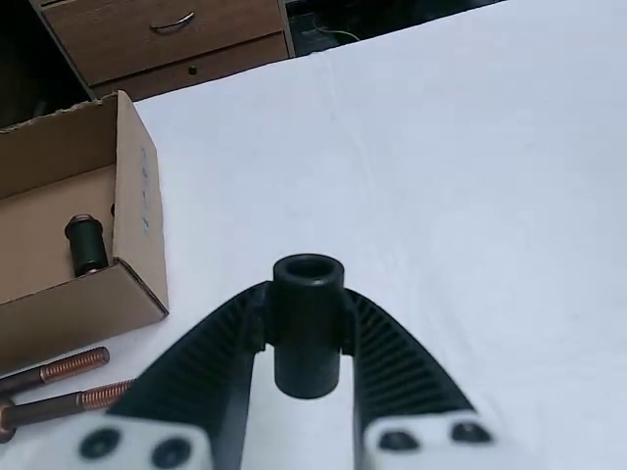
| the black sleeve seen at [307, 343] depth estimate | 12.2 cm |
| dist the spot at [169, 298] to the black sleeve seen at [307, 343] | 13.3 cm |
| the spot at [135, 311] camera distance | 20.9 cm |
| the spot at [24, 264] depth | 26.6 cm |
